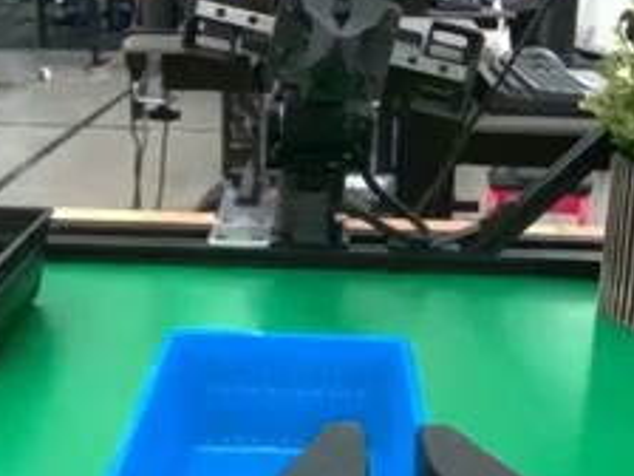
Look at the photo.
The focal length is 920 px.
pixel of the blue basket: (x=253, y=437)
est. distance pixel (x=273, y=259) to pixel (x=527, y=281): 21 centimeters
pixel (x=527, y=400) camera distance: 54 centimeters
